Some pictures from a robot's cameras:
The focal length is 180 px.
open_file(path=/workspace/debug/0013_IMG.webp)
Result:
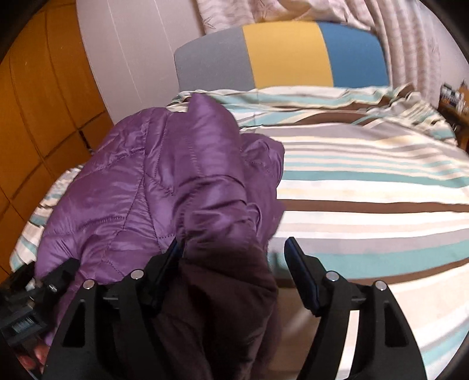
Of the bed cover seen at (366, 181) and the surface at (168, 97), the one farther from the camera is the surface at (168, 97).
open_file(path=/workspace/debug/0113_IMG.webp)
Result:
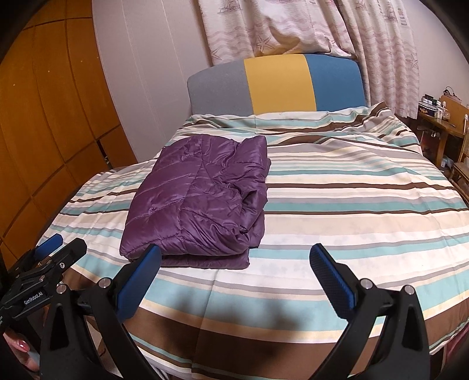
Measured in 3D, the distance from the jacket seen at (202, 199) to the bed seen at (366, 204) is 29.0 cm.
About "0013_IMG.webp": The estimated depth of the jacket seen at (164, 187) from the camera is 13.2 cm.
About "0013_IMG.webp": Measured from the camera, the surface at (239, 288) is 8.3 cm away.
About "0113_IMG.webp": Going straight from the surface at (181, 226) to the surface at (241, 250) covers 8.3 cm.
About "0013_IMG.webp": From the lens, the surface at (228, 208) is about 10.9 cm away.
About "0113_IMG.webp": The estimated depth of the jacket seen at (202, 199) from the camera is 24.7 cm.
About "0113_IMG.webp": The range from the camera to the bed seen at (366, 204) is 27.1 cm.
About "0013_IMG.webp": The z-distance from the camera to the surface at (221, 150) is 12.4 cm.
